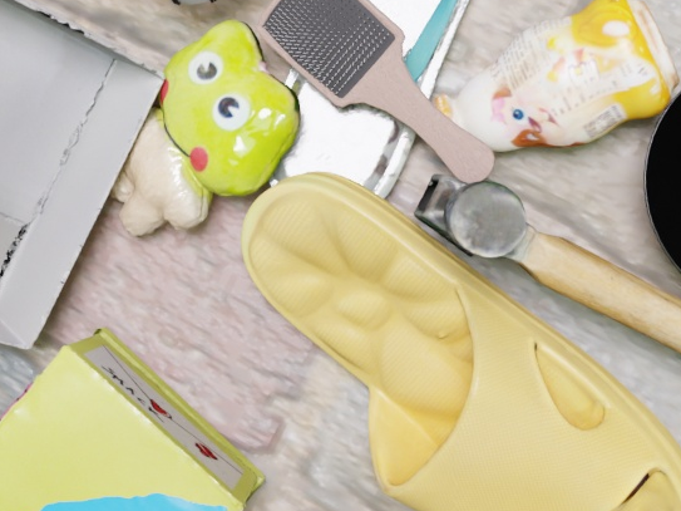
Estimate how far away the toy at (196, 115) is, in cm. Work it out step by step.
Edge pixels: (119, 215), (297, 98)
Physical size ≈ 10.9 cm
Size in the image = √((297 − 119)² + (215 − 98)²) = 213 px
Focal length ≈ 1150 px
Depth = focal length × physical size / size in the image = 1150 × 10.9 / 213 = 58.8 cm
